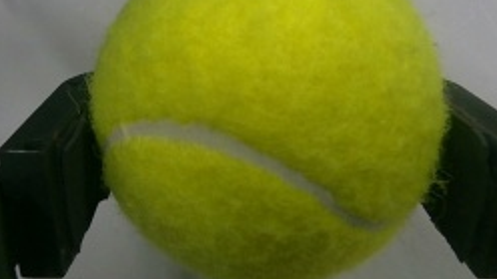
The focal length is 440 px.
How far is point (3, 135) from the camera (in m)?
0.164
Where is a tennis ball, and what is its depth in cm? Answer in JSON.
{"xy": [269, 111], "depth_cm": 4.9}
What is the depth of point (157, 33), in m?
0.055
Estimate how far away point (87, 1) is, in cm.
22.9
